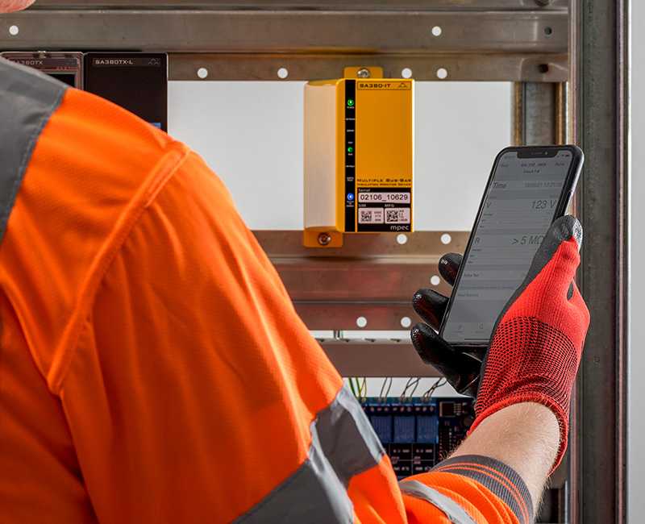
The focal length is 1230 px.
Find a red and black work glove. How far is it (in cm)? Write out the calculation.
Position in the image: (520, 334)
Edge pixels: (472, 429), (580, 226)
Span in the image = sqrt((580 - 472)**2 + (429 - 226)**2) = 230 px
Real span ~ 14.7 cm
Distance from the camera = focal length * real span / span in the image = 1230 * 14.7 / 230 = 78.6 cm
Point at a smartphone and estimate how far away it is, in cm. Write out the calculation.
Position in the image: (509, 235)
Edge pixels: (454, 343), (552, 147)
Span in the image = sqrt((552 - 454)**2 + (343 - 147)**2) = 219 px
Real span ~ 16.0 cm
Distance from the camera = focal length * real span / span in the image = 1230 * 16.0 / 219 = 89.9 cm
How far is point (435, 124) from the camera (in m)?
1.224
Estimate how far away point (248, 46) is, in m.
1.026
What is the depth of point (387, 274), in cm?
102.9
